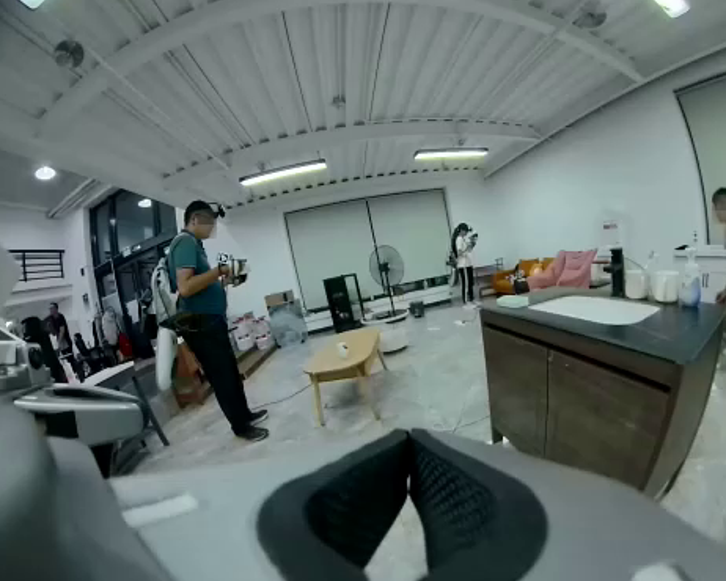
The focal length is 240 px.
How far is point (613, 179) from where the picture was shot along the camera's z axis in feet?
6.189

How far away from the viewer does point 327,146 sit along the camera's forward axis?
9.396 ft

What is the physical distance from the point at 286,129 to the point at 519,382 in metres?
3.379

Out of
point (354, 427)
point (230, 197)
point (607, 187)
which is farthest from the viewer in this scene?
point (230, 197)

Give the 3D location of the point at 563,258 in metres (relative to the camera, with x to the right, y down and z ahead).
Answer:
(2.484, -0.470, 2.333)

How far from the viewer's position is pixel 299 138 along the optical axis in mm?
2812

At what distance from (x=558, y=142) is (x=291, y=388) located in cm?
509.1

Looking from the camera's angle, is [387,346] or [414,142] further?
[414,142]

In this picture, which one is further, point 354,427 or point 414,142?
point 414,142

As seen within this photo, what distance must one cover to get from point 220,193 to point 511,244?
18.614 ft

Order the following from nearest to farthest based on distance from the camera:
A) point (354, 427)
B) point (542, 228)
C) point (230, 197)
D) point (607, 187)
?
point (354, 427)
point (607, 187)
point (542, 228)
point (230, 197)

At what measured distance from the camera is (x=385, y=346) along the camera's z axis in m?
2.848

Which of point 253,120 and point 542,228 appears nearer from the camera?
point 253,120

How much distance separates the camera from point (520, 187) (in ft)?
12.238

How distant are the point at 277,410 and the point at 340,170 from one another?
3.903 metres

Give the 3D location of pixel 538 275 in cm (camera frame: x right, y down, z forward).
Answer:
(214.1, -22.8, 243.6)

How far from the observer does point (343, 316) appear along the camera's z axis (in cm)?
448.9

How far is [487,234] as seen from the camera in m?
4.878

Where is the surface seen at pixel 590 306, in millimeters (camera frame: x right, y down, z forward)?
(783, 42, 595)

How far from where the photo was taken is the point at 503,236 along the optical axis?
4568mm

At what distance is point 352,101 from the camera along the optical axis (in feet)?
7.551

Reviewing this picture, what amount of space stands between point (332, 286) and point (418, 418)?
3.275 meters

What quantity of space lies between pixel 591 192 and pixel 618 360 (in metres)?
3.609
